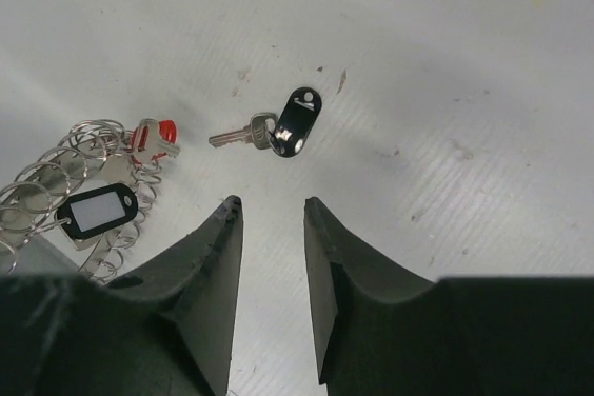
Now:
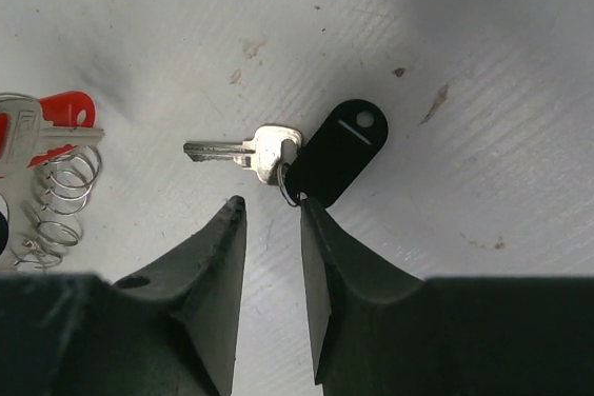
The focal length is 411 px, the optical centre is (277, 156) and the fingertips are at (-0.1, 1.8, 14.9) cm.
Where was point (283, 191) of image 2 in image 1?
[272, 147]
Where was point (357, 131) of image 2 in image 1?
[305, 104]
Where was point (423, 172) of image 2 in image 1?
[345, 119]
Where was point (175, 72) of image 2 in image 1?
[201, 96]
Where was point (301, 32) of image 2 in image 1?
[267, 60]
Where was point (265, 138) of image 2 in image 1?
[256, 122]
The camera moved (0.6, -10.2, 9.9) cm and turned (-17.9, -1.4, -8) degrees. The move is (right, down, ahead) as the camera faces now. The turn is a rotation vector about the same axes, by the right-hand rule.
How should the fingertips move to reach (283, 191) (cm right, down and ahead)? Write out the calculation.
Match in image 1: (272, 147)
Lens distortion: small
Without the rotation = (272, 147) rotated by (17.9, 1.4, 8) degrees = (293, 14)
Disparity in y = 14 − 191 = -177 px
Pixels from centre = 14 − 156 = -142 px
Depth = (focal length × move down − pixels from centre × move ahead) / disparity = (411 × (-10.2) − (-142) × 9.9) / (-177) = (-4192.2 − (-1405.8)) / (-177) = -2786.4 / (-177) = 15.7 cm
Right of the camera = (x − centre x) × depth / focal length = (283 − 277) × 15.7 / 411 = 0.2 cm
Down from the camera = (y − centre y) × depth / focal length = (191 − 156) × 15.7 / 411 = 1.3 cm
Offset = (right, down, depth) − fingertips = (0.2, 1.3, 15.7) − (-0.1, 1.8, 14.9) = (0.3, -0.5, 0.8) cm
Is that point where the fingertips would close? maybe
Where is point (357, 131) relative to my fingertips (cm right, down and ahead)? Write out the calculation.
Match in image 1: (305, 104)
Lens distortion: small
Without the rotation = (305, 104) rotated by (17.9, 1.4, 8) degrees = (336, -31)
Disparity in y = -31 − 131 = -162 px
Pixels from centre = -31 − 156 = -187 px
Depth = (focal length × move down − pixels from centre × move ahead) / disparity = (411 × (-10.2) − (-187) × 9.9) / (-162) = (-4192.2 − (-1851.3)) / (-162) = -2340.9 / (-162) = 14.5 cm
Right of the camera = (x − centre x) × depth / focal length = (357 − 277) × 14.5 / 411 = 2.8 cm
Down from the camera = (y − centre y) × depth / focal length = (131 − 156) × 14.5 / 411 = -0.9 cm
Offset = (right, down, depth) − fingertips = (2.8, -0.9, 14.5) − (-0.1, 1.8, 14.9) = (2.9, -2.7, -0.4) cm
Is that point where the fingertips would close? no
